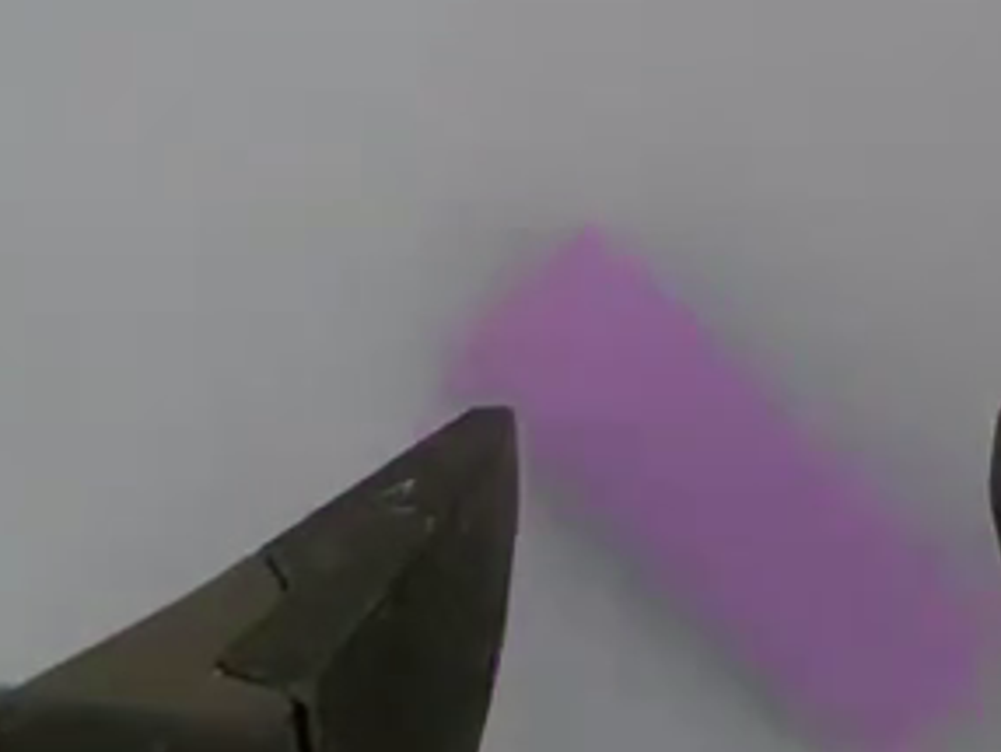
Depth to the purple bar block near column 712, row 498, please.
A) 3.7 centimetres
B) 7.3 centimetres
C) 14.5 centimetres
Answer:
C)
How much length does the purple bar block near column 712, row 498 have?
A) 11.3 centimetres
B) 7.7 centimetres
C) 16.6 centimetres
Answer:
B)
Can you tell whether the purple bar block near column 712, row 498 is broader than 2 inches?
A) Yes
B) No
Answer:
B)
